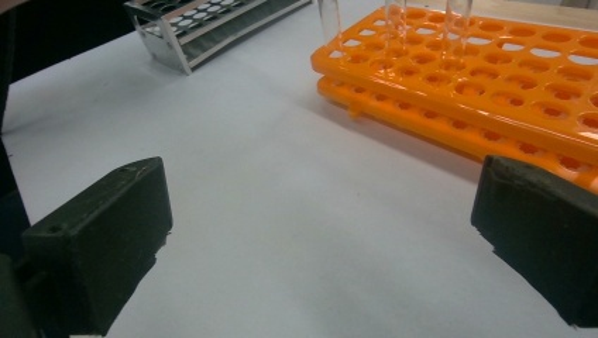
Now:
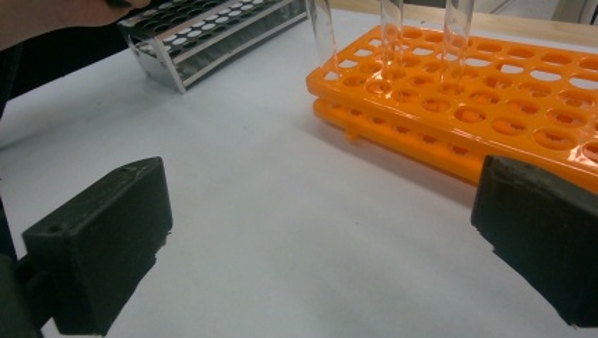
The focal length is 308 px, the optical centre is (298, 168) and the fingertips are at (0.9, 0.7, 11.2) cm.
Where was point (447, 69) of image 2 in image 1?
[448, 47]
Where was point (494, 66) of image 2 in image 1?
[495, 44]
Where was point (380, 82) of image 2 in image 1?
[383, 60]
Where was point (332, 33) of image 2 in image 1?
[337, 14]
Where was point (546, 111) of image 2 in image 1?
[544, 86]
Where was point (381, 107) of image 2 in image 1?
[384, 84]
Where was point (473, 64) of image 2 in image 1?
[474, 42]
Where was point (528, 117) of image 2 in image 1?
[526, 91]
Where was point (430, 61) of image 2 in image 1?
[433, 40]
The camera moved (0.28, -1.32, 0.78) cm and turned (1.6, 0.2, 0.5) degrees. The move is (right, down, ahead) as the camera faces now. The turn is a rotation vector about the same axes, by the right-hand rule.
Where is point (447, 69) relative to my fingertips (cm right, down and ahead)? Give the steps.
Match in image 1: (448, 47)
Lens distortion: small, but the point shifts too little to triangulate reliably
Depth by eye ≈ 22.1 cm
Right of the camera = (x − centre x) × depth ÷ focal length = (447 − 298) × 22.1 ÷ 308 = 10.7 cm
Down from the camera = (y − centre y) × depth ÷ focal length = (69 − 168) × 22.1 ÷ 308 = -7.1 cm
From the fingertips = (right, down, depth) − fingertips = (10.7, -7.1, 22.1) − (0.9, 0.7, 11.2) = (9.8, -7.8, 10.9) cm
If I closed now, would that point be between the fingertips? no
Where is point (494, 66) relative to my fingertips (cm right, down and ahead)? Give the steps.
Match in image 1: (495, 44)
Lens distortion: small
With the camera's turn undone = (495, 44) rotated by (-1.6, -0.2, -0.5) degrees = (490, 52)
Parallax in y = 52 − 66 = -14 px
Pixels from centre = 52 − 168 = -116 px
Depth = (focal length × move down − pixels from centre × move ahead) ÷ parallax = (308 × (-1.32) − (-116) × 0.78) ÷ (-14) = (-406.56 − (-90.48)) ÷ (-14) = -316.08 ÷ (-14) = 22.6 cm
Right of the camera ≈ 14.5 cm
Down from the camera ≈ -7.6 cm
From the fingertips = (right, down, depth) − fingertips = (14.5, -7.6, 22.6) − (0.9, 0.7, 11.2) = (13.6, -8.3, 11.4) cm
If I closed now, would that point be between the fingertips? no
